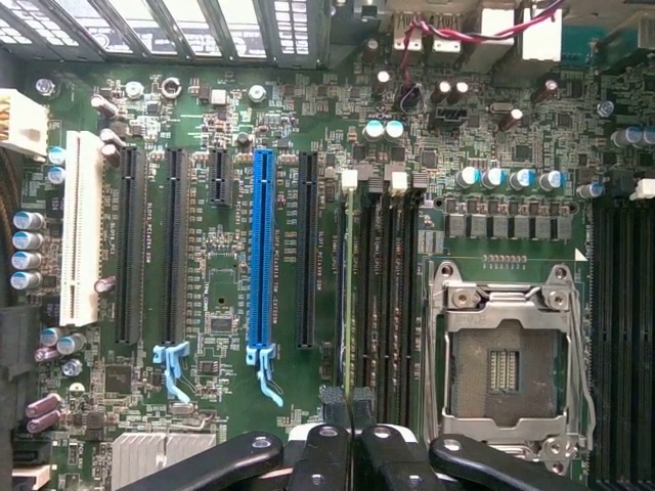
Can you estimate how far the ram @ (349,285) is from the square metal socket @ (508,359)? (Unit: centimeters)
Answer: Roughly 8.6 cm.
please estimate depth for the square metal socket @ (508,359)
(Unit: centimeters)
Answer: Maybe 19.4 cm.
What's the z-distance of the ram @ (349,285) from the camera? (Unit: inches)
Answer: That's 7.3 in.
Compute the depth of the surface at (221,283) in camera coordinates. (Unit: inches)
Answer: The camera is 7.6 in from the surface at (221,283).
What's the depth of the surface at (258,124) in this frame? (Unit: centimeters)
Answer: About 19.6 cm.
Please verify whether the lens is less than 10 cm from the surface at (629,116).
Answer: no
